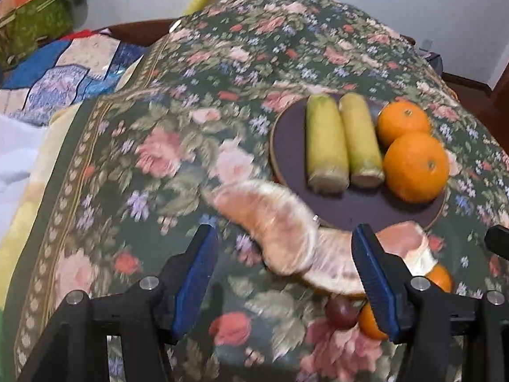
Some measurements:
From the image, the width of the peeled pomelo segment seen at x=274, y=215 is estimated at 5cm.
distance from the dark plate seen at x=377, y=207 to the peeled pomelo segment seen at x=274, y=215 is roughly 11cm
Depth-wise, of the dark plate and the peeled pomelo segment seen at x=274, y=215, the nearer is the peeled pomelo segment.
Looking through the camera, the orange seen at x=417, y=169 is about 22cm away.
